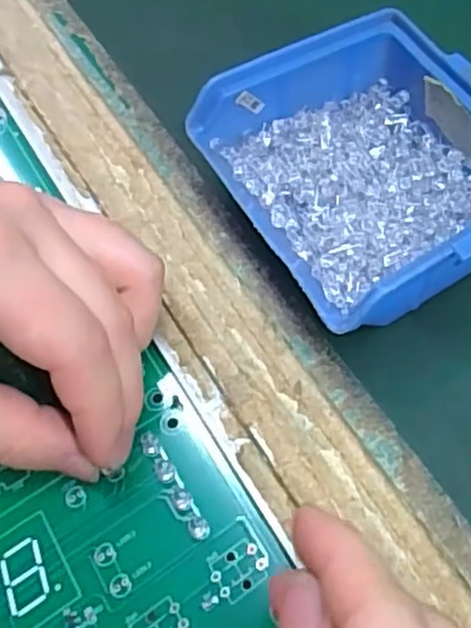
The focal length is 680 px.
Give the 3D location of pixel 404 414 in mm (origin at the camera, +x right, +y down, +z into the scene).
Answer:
(56, 33, 227)

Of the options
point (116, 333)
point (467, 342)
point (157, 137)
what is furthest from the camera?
point (157, 137)

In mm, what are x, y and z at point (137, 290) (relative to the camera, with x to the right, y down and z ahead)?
(-31, -9, 229)

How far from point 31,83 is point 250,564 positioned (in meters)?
0.217

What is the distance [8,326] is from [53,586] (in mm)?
84

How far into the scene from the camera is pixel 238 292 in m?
0.249

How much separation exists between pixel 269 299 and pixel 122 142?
9.5 cm

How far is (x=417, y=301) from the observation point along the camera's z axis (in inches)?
9.38

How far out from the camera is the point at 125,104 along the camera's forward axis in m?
0.291

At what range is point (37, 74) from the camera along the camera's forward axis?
307mm

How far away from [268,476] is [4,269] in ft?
0.336

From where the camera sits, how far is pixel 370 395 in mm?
229

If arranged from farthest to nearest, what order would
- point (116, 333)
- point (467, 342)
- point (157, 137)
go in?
point (157, 137), point (467, 342), point (116, 333)

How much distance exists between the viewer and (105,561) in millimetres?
226

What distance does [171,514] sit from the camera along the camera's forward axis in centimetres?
23.0

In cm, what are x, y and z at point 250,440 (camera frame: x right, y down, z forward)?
(0.6, 4.0, 23.1)

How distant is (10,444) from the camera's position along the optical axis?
0.218 meters

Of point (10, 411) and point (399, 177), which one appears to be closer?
point (10, 411)

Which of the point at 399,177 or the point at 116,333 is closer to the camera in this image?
the point at 116,333

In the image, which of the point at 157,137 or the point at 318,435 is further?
the point at 157,137

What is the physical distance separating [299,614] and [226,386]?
0.086 metres

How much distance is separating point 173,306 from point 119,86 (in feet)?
0.361

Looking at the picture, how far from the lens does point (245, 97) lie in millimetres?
242
